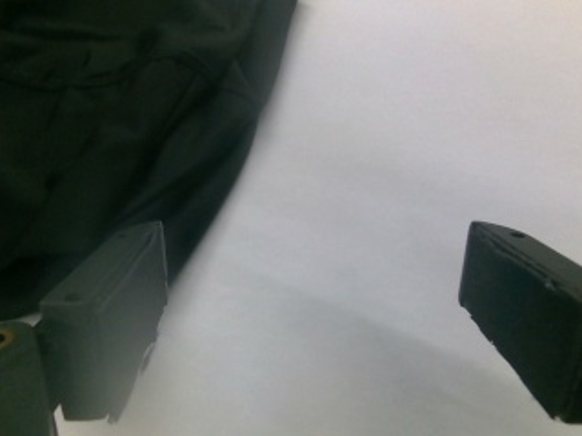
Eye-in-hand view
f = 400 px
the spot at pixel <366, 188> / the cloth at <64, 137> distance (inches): 6.0
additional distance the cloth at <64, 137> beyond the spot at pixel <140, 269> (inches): 4.6
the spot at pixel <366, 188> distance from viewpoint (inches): 6.7
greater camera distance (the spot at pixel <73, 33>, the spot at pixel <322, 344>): spot at pixel <73, 33>
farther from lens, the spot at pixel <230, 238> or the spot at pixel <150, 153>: spot at pixel <150, 153>
